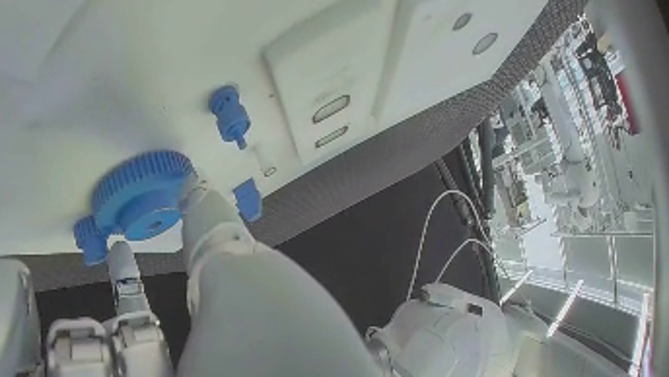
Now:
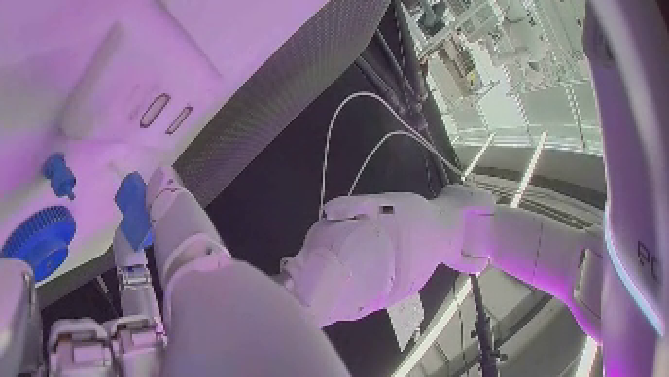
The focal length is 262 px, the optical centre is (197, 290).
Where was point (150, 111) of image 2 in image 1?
[328, 107]
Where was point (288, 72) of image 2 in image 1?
[402, 145]
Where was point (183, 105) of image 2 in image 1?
[345, 123]
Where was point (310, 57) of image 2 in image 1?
[421, 138]
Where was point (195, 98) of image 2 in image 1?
[356, 120]
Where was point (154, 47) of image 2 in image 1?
[375, 40]
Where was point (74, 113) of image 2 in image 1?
[295, 46]
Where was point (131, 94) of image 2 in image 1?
[336, 72]
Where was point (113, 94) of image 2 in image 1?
[331, 57]
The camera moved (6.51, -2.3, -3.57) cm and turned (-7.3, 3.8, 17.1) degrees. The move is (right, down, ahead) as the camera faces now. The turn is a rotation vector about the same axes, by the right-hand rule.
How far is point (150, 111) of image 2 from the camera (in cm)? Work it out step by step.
Match in image 1: (328, 107)
Lens distortion: too large to triangulate
Depth ≈ 14.8 cm
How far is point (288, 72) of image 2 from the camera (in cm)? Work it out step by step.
Match in image 1: (402, 145)
Lens distortion: too large to triangulate
Depth ≈ 27.2 cm
